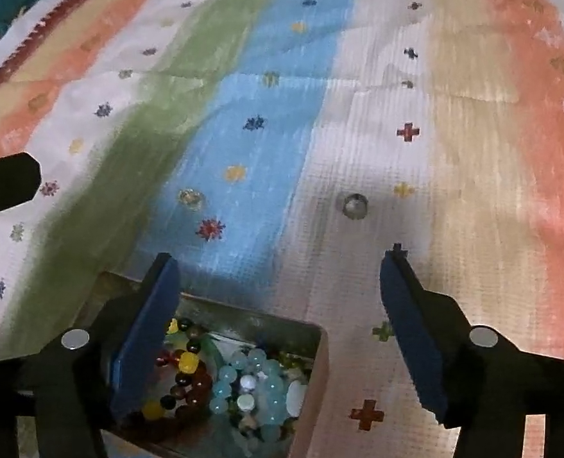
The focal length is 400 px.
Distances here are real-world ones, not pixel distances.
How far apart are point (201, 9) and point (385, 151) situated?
361 millimetres

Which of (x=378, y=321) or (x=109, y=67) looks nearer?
(x=378, y=321)

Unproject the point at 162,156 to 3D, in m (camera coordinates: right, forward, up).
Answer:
(-0.113, 0.353, 0.065)

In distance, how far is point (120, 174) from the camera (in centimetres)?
34.7

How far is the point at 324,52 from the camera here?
0.395 m

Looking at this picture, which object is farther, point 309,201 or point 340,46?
point 340,46

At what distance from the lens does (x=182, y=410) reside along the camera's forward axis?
0.222 metres

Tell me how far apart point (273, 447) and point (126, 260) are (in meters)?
0.178

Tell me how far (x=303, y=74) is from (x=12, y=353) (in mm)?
381

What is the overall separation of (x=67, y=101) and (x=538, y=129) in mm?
526

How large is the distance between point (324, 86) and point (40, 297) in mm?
327

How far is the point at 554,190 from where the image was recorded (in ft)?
0.896

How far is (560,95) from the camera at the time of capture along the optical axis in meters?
0.319

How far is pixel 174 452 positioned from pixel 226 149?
0.254 meters

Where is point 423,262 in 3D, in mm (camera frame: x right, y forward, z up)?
(98, 264, -26)

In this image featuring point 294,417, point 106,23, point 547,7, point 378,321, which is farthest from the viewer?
point 106,23

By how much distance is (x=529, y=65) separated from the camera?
345 millimetres

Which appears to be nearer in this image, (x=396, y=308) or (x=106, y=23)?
(x=396, y=308)

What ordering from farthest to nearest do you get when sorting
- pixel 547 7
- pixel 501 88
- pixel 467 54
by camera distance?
pixel 547 7 > pixel 467 54 > pixel 501 88

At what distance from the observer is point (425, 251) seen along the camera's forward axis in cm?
26.8

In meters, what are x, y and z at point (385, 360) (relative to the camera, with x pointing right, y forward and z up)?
(0.064, 0.235, -0.084)

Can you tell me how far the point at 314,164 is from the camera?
12.72 inches

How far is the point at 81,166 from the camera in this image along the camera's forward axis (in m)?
0.360
